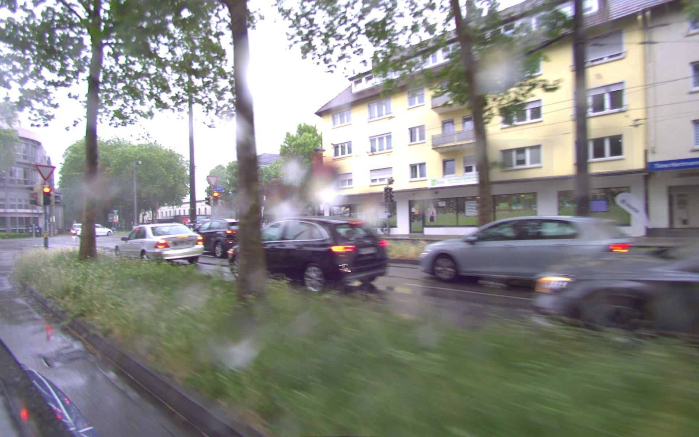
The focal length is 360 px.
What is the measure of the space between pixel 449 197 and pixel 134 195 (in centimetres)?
7349

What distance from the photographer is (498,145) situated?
931 inches

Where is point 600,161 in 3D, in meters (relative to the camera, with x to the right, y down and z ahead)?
(14.07, -2.96, 19.95)

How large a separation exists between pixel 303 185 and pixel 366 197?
1514 cm

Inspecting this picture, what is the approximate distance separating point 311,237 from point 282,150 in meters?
37.7

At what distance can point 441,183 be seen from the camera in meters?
25.1

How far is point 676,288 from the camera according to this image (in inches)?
125

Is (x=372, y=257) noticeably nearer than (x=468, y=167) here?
Yes

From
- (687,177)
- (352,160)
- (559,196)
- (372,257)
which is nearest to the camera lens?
(372,257)

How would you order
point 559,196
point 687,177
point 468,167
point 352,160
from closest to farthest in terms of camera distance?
point 687,177, point 559,196, point 468,167, point 352,160

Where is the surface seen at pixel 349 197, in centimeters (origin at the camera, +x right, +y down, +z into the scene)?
(46, -156, 3038)

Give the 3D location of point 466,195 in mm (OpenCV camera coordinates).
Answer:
(8431, -1437, 25111)

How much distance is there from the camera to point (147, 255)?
37.1 ft

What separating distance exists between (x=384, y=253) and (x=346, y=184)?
25382 millimetres

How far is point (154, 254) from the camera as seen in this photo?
440 inches

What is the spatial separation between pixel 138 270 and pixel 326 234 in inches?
189

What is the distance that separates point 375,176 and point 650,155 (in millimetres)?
17614

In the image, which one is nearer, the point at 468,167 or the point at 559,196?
the point at 559,196

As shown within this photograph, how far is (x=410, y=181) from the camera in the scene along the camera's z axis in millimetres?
28181

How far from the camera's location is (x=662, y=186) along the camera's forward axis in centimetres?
1826

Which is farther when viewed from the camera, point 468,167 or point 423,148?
point 423,148

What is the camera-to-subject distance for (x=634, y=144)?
18989mm

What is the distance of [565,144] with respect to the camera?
21098 mm
